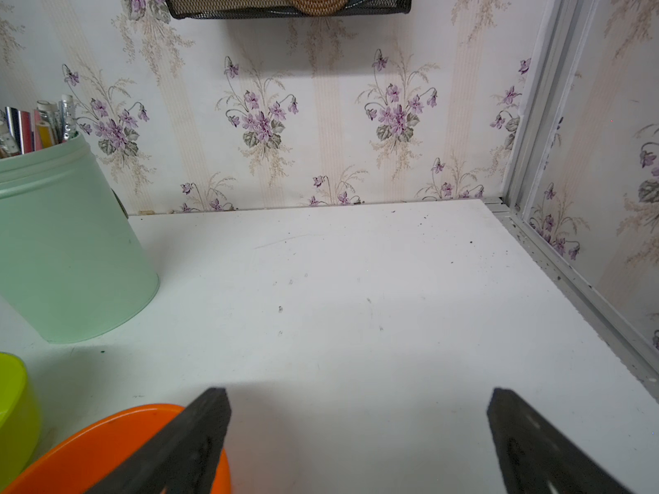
In this image, is the pen cup less than 500 millimeters from the tips of the fingers? Answer yes or no. Yes.
